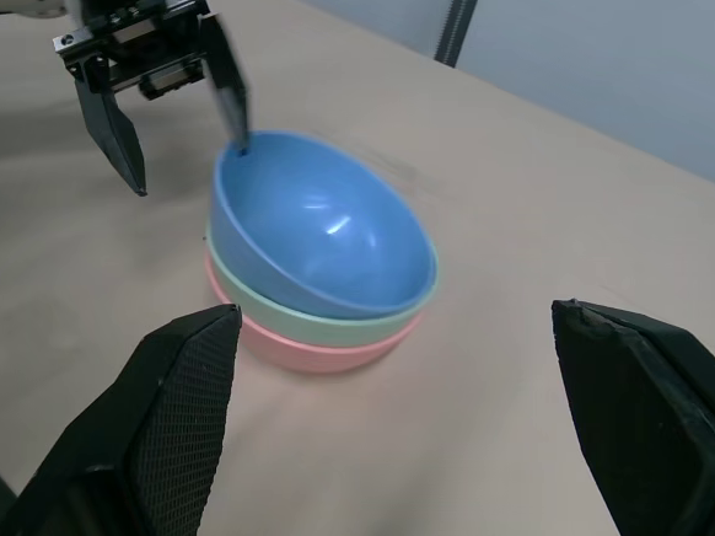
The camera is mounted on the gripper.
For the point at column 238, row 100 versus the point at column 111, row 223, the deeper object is the point at column 111, row 223.
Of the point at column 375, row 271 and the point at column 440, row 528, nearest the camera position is the point at column 440, row 528.
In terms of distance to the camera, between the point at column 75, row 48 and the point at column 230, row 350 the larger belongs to the point at column 75, row 48.
